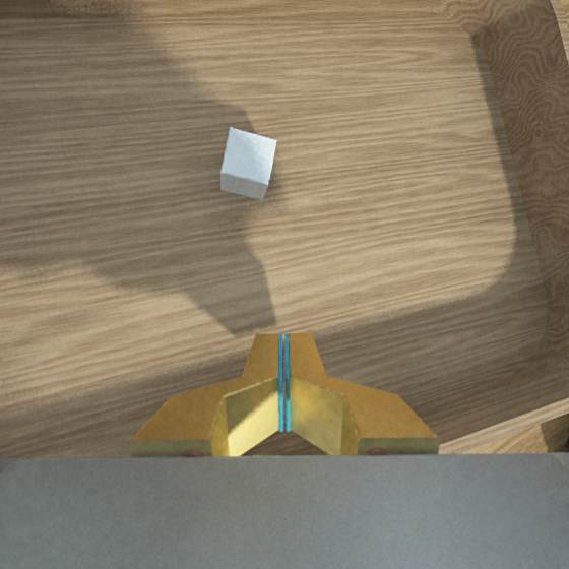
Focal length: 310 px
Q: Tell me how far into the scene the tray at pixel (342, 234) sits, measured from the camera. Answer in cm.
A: 14.3 cm
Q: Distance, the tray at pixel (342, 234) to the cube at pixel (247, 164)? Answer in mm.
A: 53 mm
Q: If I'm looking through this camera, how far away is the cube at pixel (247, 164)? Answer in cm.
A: 11.8 cm
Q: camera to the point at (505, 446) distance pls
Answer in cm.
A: 15.6 cm
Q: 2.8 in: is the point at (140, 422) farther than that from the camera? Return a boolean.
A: true
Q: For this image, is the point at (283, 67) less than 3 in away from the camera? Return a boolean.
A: false
